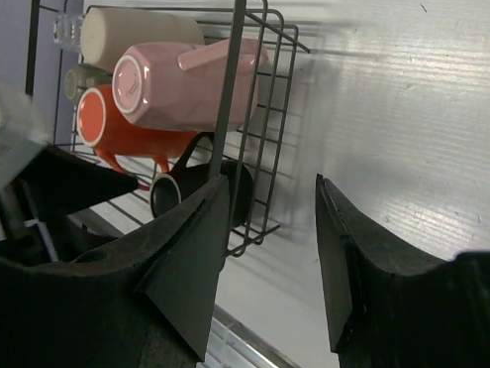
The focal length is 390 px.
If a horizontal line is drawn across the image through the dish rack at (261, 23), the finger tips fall below it.
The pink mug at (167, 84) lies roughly 18.8 centimeters from the fingertips.
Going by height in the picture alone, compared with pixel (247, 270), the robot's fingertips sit higher.
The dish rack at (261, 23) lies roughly 18.1 centimeters from the fingertips.
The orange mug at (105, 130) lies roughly 26.6 centimeters from the fingertips.
